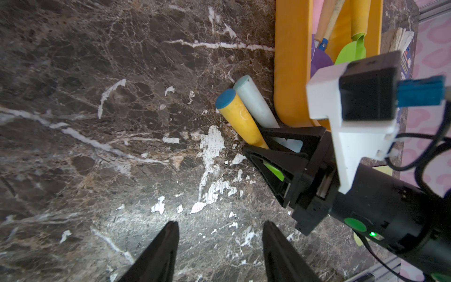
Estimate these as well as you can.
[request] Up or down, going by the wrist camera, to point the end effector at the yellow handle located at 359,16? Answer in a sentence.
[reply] For the fingers to point right at the yellow handle located at 359,16, the wrist-cam view says move up.
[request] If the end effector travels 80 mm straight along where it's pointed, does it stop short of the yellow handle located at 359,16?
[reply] yes
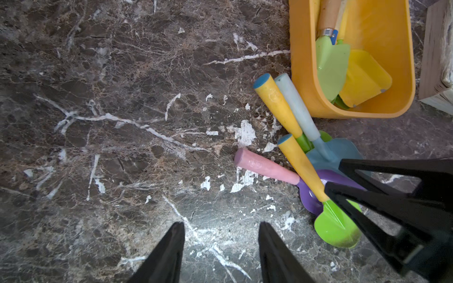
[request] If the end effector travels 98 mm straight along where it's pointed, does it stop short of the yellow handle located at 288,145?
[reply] yes
